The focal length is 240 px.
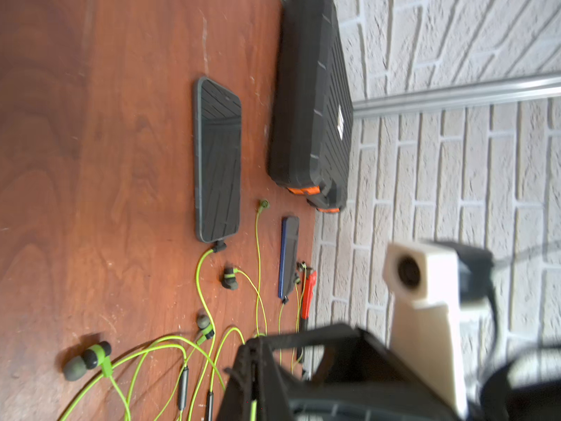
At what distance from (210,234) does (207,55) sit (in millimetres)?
170

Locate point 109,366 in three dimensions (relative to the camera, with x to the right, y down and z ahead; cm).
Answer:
(-11.8, 10.1, 14.7)

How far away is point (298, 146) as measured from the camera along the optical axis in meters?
0.358

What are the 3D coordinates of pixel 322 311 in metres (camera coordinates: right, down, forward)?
(0.124, 0.290, 0.730)

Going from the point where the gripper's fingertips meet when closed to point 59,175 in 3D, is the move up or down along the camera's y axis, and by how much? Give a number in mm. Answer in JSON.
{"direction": "up", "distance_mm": 72}

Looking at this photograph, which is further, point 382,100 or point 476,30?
point 382,100

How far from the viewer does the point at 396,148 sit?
0.704 metres

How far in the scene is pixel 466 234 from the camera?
631 mm

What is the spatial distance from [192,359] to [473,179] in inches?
28.42

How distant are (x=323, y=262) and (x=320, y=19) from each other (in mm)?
563

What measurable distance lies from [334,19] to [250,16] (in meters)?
0.167

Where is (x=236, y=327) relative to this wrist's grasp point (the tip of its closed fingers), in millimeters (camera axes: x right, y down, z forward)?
(-50, 92, 211)

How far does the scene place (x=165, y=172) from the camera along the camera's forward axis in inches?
7.49

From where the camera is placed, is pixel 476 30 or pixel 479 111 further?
pixel 479 111

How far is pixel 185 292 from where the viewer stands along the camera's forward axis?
0.216 meters

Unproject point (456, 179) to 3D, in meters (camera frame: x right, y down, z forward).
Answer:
(0.437, -0.073, 0.648)

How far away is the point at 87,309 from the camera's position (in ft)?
0.445

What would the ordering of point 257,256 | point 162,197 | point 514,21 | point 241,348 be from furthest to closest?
point 514,21
point 257,256
point 162,197
point 241,348

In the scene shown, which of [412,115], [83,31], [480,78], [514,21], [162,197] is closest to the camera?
[83,31]

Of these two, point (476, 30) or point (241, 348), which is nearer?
point (241, 348)

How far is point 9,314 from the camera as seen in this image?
102mm

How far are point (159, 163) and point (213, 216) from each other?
0.079 m

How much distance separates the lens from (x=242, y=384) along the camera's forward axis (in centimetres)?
6.9

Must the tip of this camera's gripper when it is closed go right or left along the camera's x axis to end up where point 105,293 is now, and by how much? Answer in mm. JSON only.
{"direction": "left", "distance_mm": 108}

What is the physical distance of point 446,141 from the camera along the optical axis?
2.178 feet

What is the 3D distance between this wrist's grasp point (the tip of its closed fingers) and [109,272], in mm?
121

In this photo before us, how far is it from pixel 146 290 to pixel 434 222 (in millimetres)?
697
